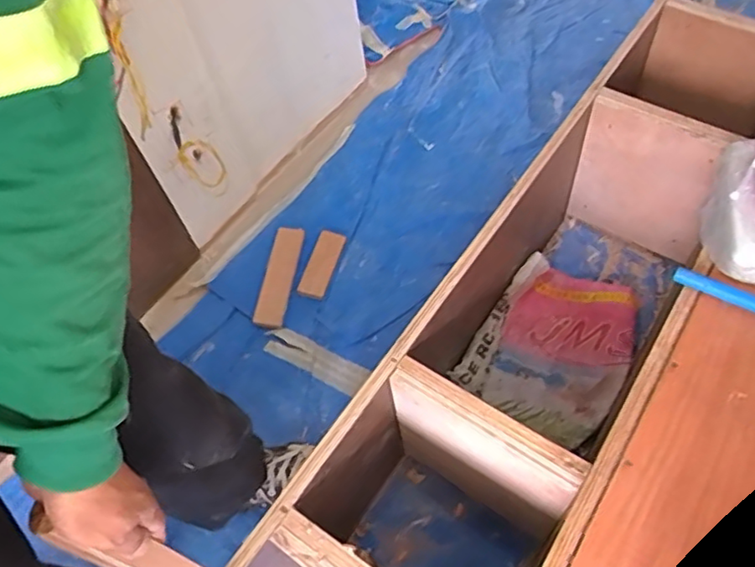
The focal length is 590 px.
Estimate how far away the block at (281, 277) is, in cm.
119.5
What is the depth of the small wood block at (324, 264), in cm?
120.4
